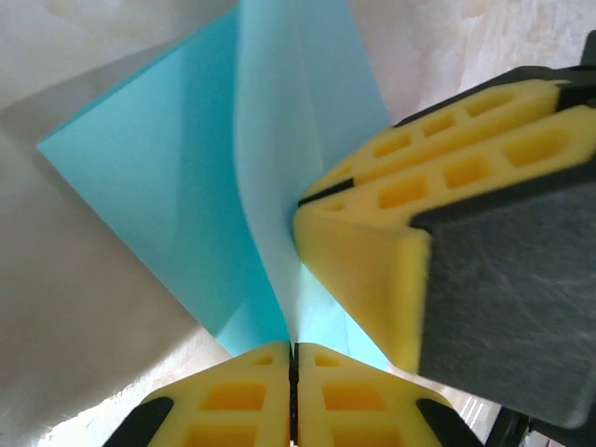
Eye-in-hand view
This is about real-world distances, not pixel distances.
spatial distance pixel (480, 98) to pixel (97, 33):
8.8 centimetres
spatial distance pixel (328, 161) to pixel (79, 137):
7.2 centimetres
spatial distance pixel (411, 118) to pixel (426, 322):
6.1 centimetres
pixel (480, 98) depth from viewpoint:
9.1 centimetres
distance from camera to pixel (473, 150):
6.9 centimetres
farther object (pixel (79, 137) | pixel (328, 161)):
pixel (328, 161)
greater camera distance (pixel (411, 118), pixel (426, 322)):
pixel (411, 118)
pixel (97, 33) depth from viewpoint:
7.2 centimetres
